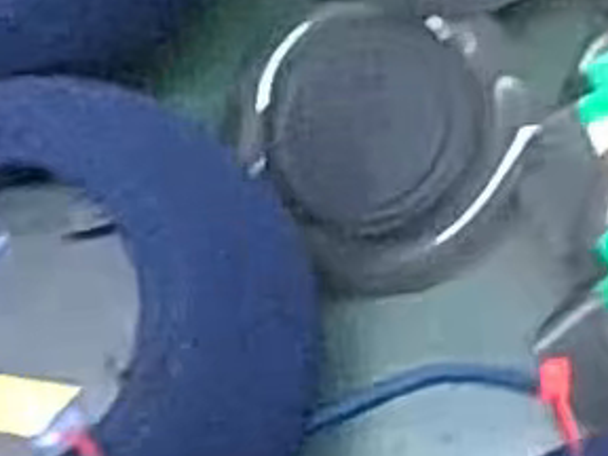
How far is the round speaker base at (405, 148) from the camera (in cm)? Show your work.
Endpoints: (233, 129), (540, 129)
Real size ≈ 8.9 cm
Apparent size = 540 - 233 = 307 px
Focal length ≈ 1430 px
Depth = focal length * real size / apparent size = 1430 * 8.9 / 307 = 41.5 cm
